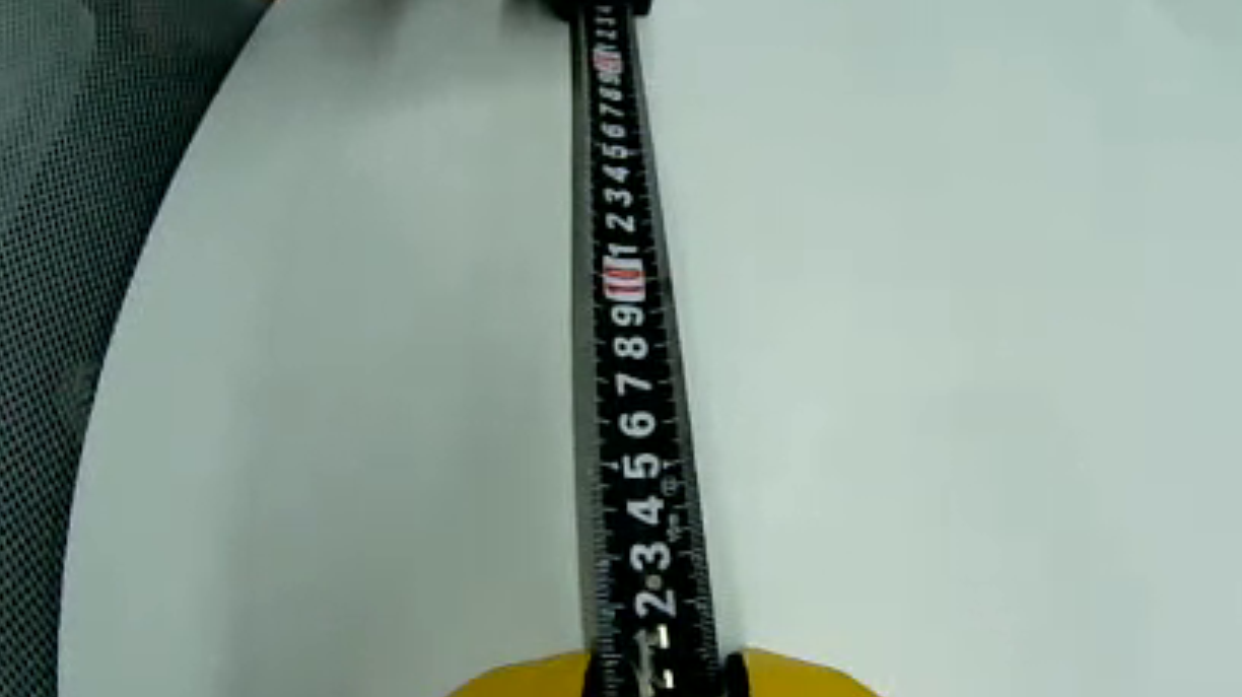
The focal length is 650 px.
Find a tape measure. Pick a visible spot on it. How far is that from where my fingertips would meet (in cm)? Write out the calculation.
Where the fingertips would meet: at (686, 625), depth ≈ 12.5 cm
Tape measure: at (652, 631), depth ≈ 11.1 cm
Forward = object depth - fingertip depth = 11.1 - 12.5 = -1.4 cm
Right of the fingertips ≈ -0.7 cm
Down from the fingertips ≈ -0.6 cm
Straight-line distance = √(forward² + right² + down²) = √((-1.4)² + (-0.7)² + (-0.6)²) = 1.7 cm
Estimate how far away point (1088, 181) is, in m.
0.204
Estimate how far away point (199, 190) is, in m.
0.203
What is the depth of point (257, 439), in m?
0.152
